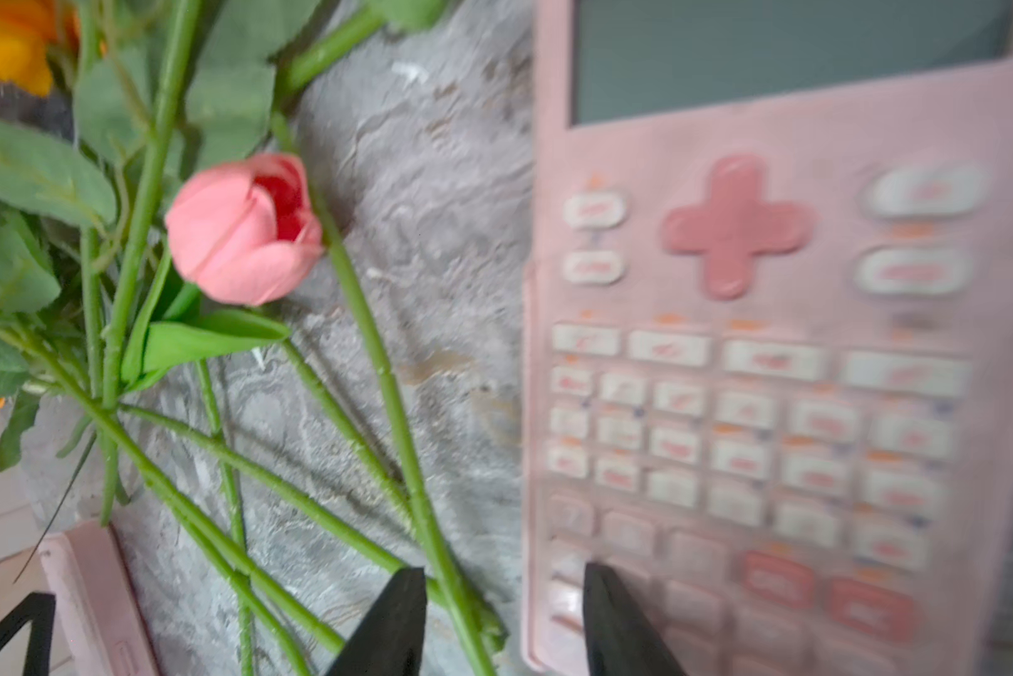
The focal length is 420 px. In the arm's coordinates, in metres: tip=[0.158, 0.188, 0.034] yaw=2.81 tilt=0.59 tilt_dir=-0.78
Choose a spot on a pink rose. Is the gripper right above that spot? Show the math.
Pink rose: at (245, 232)
Going straight down, the gripper lands at: (532, 560)
Offset right in the picture ≈ -0.080 m
Offset up in the picture ≈ 0.074 m
Picture right, in the arm's axes = (cos(yaw), sin(yaw)) = (cos(2.81), sin(2.81)) = (-0.946, 0.326)
Picture up, in the arm's axes = (-sin(yaw), cos(yaw)) = (-0.326, -0.946)
Move = offset right × picture right + offset up × picture up = -0.080 × (-0.946, 0.326) + 0.074 × (-0.326, -0.946) = (0.052, -0.096) m
Goal = tip + move = (0.158, 0.188) + (0.052, -0.096) = (0.210, 0.092) m
Distance to move = √(0.052² + (-0.096)²) = 0.109 m
Lined up (within 0.02 m)? 0.109 ≥ 0.02, so no
